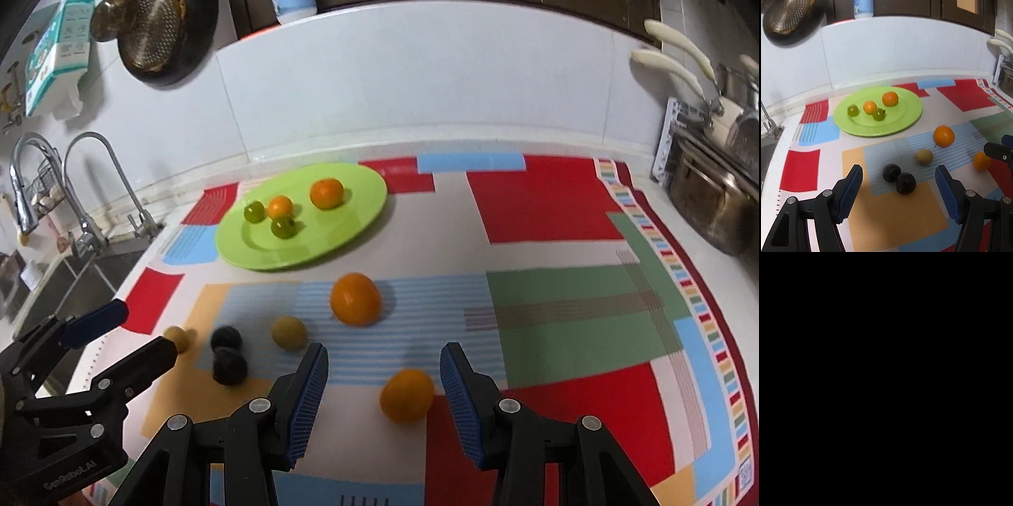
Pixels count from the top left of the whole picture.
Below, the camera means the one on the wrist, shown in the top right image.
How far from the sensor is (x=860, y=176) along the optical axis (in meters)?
0.110

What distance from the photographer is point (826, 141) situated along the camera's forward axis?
0.273m

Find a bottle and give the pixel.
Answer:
(864,0)

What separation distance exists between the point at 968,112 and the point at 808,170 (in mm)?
405

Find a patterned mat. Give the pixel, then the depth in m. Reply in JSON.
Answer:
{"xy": [896, 219], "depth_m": 0.144}

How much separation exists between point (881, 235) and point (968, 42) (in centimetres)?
62.0

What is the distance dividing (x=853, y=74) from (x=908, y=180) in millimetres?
353

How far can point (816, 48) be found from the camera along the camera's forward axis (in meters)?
0.308

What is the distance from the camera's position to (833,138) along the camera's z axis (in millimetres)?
280

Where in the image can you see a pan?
[789,13]

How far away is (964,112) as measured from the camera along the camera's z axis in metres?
0.316

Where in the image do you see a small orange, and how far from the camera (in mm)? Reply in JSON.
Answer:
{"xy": [981, 160], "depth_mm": 172}

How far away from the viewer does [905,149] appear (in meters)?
0.239

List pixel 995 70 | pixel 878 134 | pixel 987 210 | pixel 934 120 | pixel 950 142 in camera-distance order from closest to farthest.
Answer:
pixel 987 210, pixel 950 142, pixel 878 134, pixel 934 120, pixel 995 70

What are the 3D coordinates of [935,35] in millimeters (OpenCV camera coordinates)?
(155, -309, 353)

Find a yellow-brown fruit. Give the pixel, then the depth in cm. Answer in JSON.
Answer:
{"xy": [924, 156], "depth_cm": 19.7}

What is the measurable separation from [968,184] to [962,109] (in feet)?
0.758

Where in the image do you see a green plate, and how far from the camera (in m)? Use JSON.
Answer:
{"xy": [907, 115], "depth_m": 0.302}

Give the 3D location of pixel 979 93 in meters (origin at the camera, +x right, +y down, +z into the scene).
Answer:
(0.347, -0.130, 0.406)

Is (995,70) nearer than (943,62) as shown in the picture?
No

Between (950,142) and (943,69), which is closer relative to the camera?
(950,142)

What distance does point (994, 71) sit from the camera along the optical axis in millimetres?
478

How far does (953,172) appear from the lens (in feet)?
0.623
